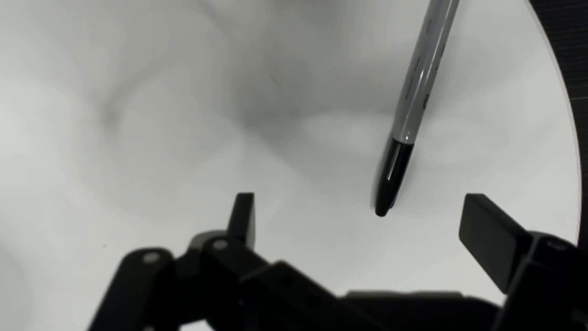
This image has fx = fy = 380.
the marker located at (x=415, y=95)/the spot at (x=140, y=264) closer to camera - the spot at (x=140, y=264)
farther object (the spot at (x=76, y=328) | the spot at (x=111, y=318)) - the spot at (x=76, y=328)
the spot at (x=553, y=24) behind the spot at (x=283, y=63) (depth) - 670 mm
the spot at (x=411, y=95) z distance from camera - 220 mm
measured distance the spot at (x=111, y=318) to the marker located at (x=415, y=95) - 189 mm
